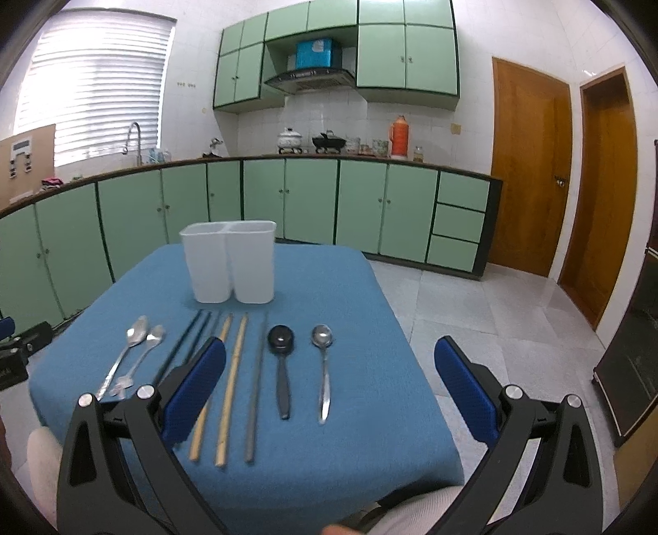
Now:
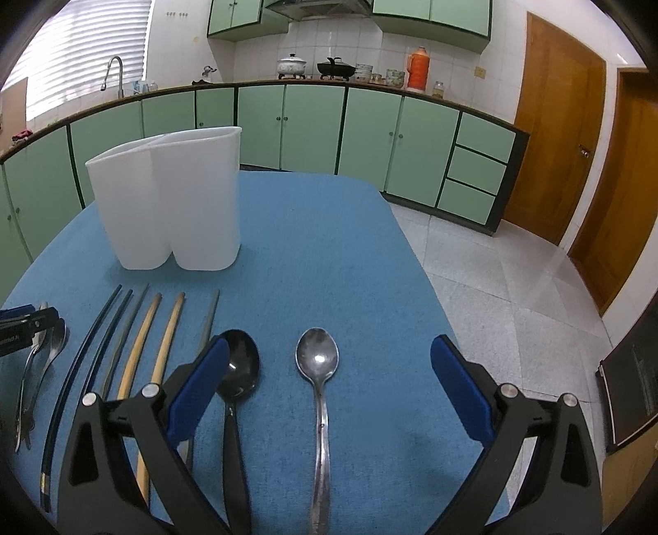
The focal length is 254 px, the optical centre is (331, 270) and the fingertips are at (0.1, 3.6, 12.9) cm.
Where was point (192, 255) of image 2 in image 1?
[247, 294]
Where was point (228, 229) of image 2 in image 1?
[268, 281]
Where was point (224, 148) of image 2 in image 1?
[267, 237]
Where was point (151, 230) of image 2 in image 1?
[222, 278]
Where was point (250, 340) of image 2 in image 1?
[289, 329]
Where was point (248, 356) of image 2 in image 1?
[289, 334]
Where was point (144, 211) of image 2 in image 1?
[219, 267]
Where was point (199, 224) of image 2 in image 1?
[255, 276]
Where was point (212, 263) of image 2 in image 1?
[259, 300]
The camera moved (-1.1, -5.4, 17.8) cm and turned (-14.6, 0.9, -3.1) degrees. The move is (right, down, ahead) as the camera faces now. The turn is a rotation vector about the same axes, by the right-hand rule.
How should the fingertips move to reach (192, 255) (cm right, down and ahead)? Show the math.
Match in image 1: (247, 294)
Lens distortion: too large to triangulate
Depth by eye ~ 20.3 cm
Right of the camera ~ -12.5 cm
Down from the camera ~ -1.4 cm
Offset = (right, down, depth) - fingertips = (-12.5, -1.4, 20.3) - (0.1, 3.6, 12.9) = (-12.6, -5.0, 7.4) cm
Between the fingers? no
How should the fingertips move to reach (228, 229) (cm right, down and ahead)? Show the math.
Match in image 1: (268, 281)
Lens distortion: too large to triangulate
Depth by eye ~ 20.4 cm
Right of the camera ~ -8.8 cm
Down from the camera ~ -3.6 cm
Offset = (right, down, depth) - fingertips = (-8.8, -3.6, 20.4) - (0.1, 3.6, 12.9) = (-8.9, -7.2, 7.5) cm
Between the fingers? no
